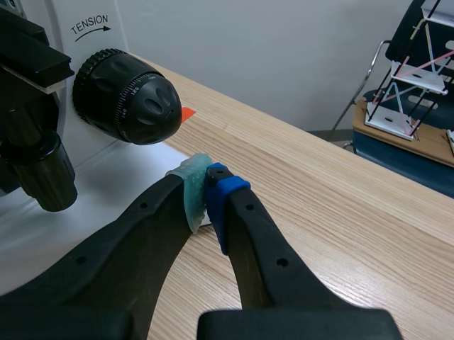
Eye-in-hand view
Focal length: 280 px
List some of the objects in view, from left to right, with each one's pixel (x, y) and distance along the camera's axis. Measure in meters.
1. orange paper piece: [186, 112]; 0.392 m
2. brown wooden board: [433, 143]; 0.889 m
3. dark blue chair: [439, 177]; 0.822 m

